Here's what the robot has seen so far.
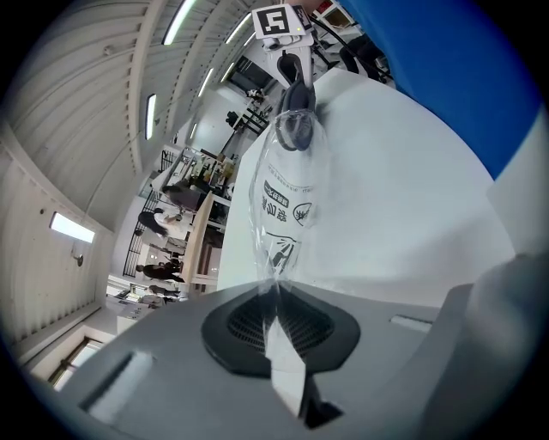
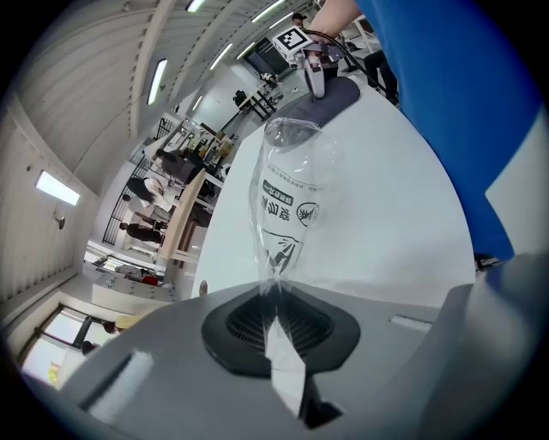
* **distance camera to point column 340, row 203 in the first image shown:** 17 cm
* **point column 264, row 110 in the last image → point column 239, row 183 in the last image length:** 380 cm
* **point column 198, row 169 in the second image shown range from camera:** 247 cm
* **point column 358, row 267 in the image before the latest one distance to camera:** 13 cm
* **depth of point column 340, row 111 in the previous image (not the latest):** 22 cm
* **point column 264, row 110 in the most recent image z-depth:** 295 cm
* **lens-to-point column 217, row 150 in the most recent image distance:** 399 cm
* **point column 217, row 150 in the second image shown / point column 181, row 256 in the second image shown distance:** 416 cm
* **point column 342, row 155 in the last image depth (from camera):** 22 cm
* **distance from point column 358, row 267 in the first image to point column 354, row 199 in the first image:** 9 cm
